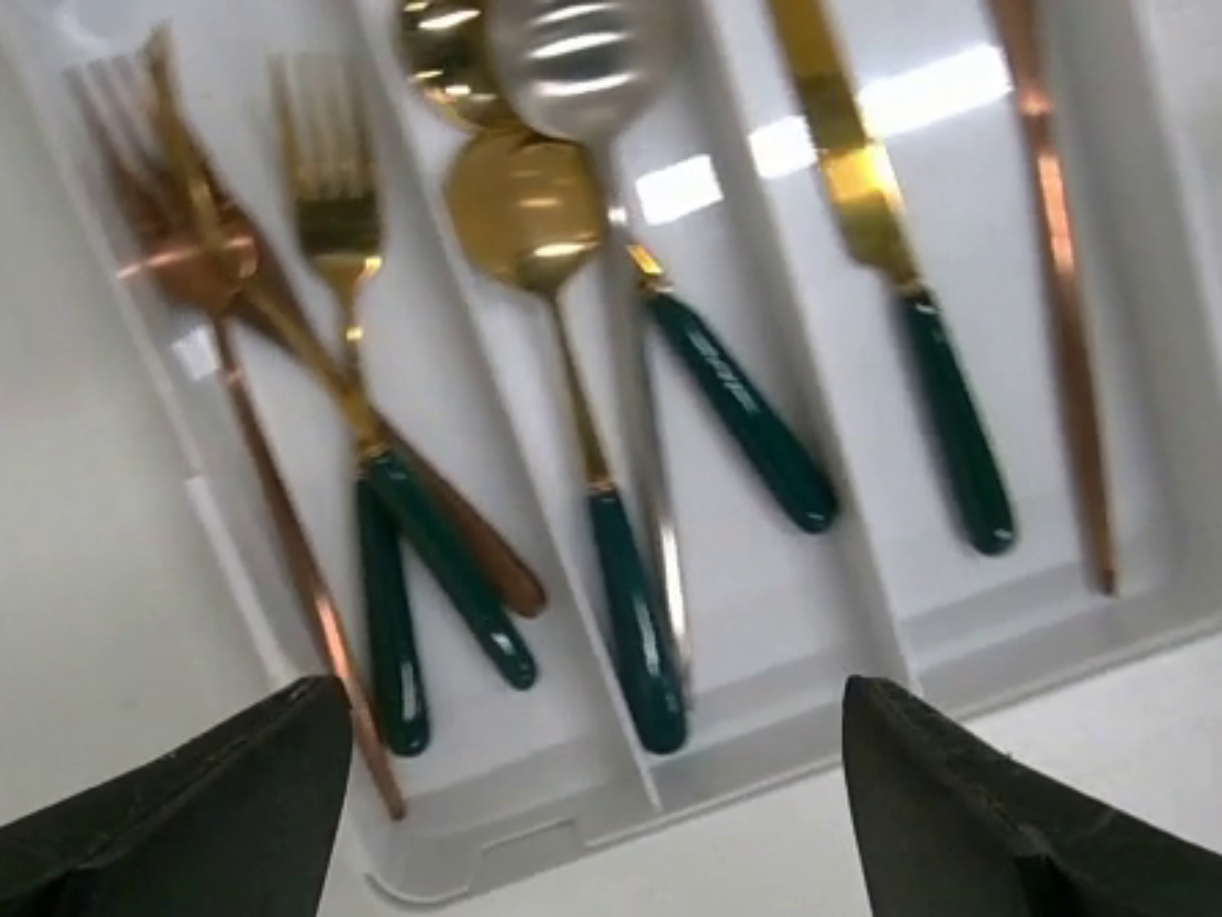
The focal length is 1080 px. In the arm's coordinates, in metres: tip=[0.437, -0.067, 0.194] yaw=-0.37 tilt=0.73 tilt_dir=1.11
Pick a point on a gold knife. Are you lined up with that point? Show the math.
Gold knife: at (851, 155)
Where the gripper would land if lowered vertically: (563, 547)
Error right in the picture ≈ 0.082 m
Error up in the picture ≈ 0.108 m
Picture right, in the arm's axes = (cos(yaw), sin(yaw)) = (cos(-0.37), sin(-0.37)) = (0.932, -0.362)
Picture up, in the arm's axes = (-sin(yaw), cos(yaw)) = (0.362, 0.932)
Move = error right × picture right + error up × picture up = 0.082 × (0.932, -0.362) + 0.108 × (0.362, 0.932) = (0.116, 0.071) m
Goal = tip + move = (0.437, -0.067) + (0.116, 0.071) = (0.553, 0.004) m
Length of the move = √(0.116² + 0.071²) = 0.136 m
Lined up (within 0.02 m)? 0.136 ≥ 0.02, so no
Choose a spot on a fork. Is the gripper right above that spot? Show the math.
Fork: at (326, 139)
Where the gripper would land if lowered vertically: (563, 547)
Error right in the picture ≈ -0.061 m
Error up in the picture ≈ 0.110 m
Picture right, in the arm's axes = (cos(yaw), sin(yaw)) = (cos(-0.37), sin(-0.37)) = (0.932, -0.362)
Picture up, in the arm's axes = (-sin(yaw), cos(yaw)) = (0.362, 0.932)
Move = error right × picture right + error up × picture up = -0.061 × (0.932, -0.362) + 0.110 × (0.362, 0.932) = (-0.017, 0.125) m
Goal = tip + move = (0.437, -0.067) + (-0.017, 0.125) = (0.420, 0.058) m
Length of the move = √((-0.017)² + 0.125²) = 0.126 m
Lined up (within 0.02 m)? 0.126 ≥ 0.02, so no
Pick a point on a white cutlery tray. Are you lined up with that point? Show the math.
White cutlery tray: at (532, 780)
Where the gripper would land if lowered vertically: (563, 547)
Error right in the picture ≈ -0.011 m
Error up in the picture ≈ -0.073 m
Picture right, in the arm's axes = (cos(yaw), sin(yaw)) = (cos(-0.37), sin(-0.37)) = (0.932, -0.362)
Picture up, in the arm's axes = (-sin(yaw), cos(yaw)) = (0.362, 0.932)
Move = error right × picture right + error up × picture up = -0.011 × (0.932, -0.362) + (-0.073) × (0.362, 0.932) = (-0.037, -0.064) m
Goal = tip + move = (0.437, -0.067) + (-0.037, -0.064) = (0.400, -0.131) m
Length of the move = √((-0.037)² + (-0.064)²) = 0.074 m
Lined up (within 0.02 m)? 0.074 ≥ 0.02, so no
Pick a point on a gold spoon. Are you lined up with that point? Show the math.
Gold spoon: at (527, 207)
Where the gripper would land if lowered vertically: (563, 547)
Error right in the picture ≈ -0.009 m
Error up in the picture ≈ 0.092 m
Picture right, in the arm's axes = (cos(yaw), sin(yaw)) = (cos(-0.37), sin(-0.37)) = (0.932, -0.362)
Picture up, in the arm's axes = (-sin(yaw), cos(yaw)) = (0.362, 0.932)
Move = error right × picture right + error up × picture up = -0.009 × (0.932, -0.362) + 0.092 × (0.362, 0.932) = (0.025, 0.089) m
Goal = tip + move = (0.437, -0.067) + (0.025, 0.089) = (0.462, 0.022) m
Length of the move = √(0.025² + 0.089²) = 0.092 m
Lined up (within 0.02 m)? 0.092 ≥ 0.02, so no
